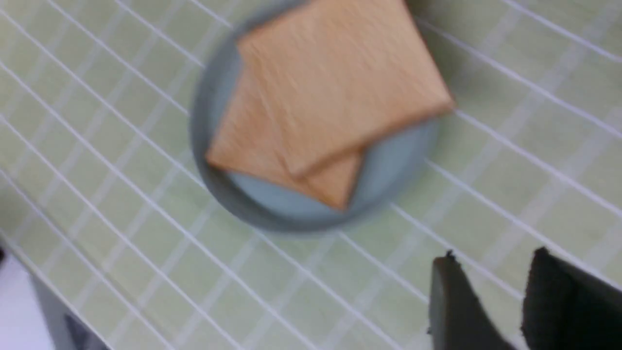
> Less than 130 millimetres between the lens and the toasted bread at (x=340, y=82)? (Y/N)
N
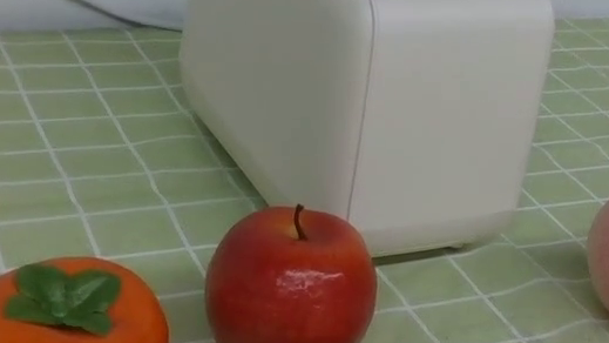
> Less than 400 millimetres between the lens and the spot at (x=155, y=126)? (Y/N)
N
